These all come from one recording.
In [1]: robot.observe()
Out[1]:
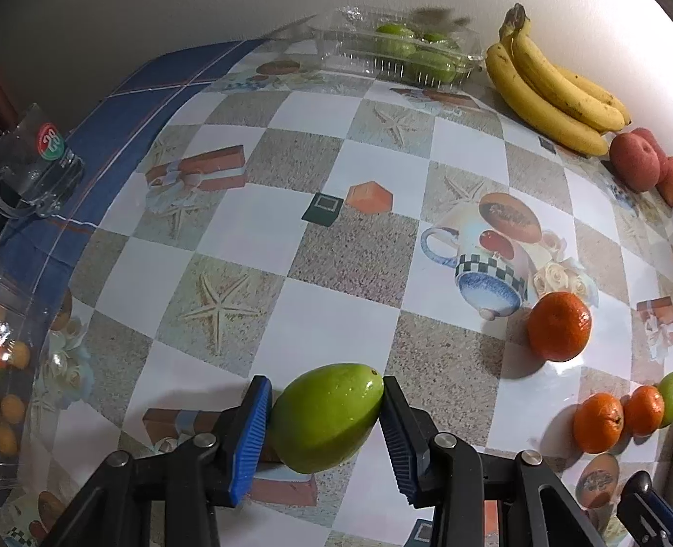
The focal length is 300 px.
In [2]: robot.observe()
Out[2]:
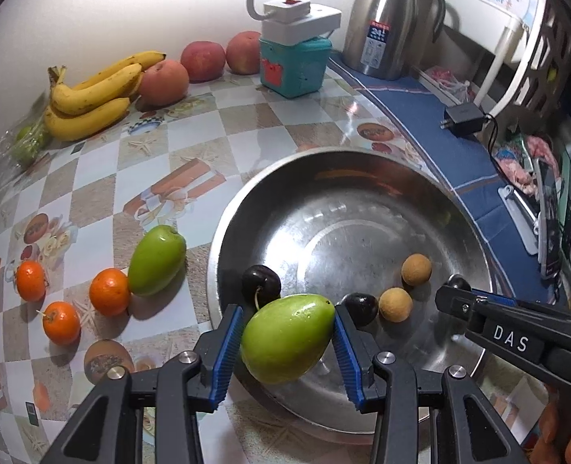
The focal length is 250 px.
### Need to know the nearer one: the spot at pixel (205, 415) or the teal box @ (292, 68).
The spot at pixel (205, 415)

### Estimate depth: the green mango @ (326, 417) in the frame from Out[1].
9 cm

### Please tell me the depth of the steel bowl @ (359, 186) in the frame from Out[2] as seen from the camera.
23 cm

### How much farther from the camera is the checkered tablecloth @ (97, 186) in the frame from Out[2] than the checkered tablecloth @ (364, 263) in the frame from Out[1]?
4 cm

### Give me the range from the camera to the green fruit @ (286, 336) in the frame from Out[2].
10 cm

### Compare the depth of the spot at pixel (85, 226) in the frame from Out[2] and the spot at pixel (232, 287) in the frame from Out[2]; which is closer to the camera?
The spot at pixel (232, 287) in the frame from Out[2]

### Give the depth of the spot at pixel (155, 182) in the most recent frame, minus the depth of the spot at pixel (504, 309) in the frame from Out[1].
6 cm

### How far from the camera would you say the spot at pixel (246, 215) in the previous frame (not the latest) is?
19 cm

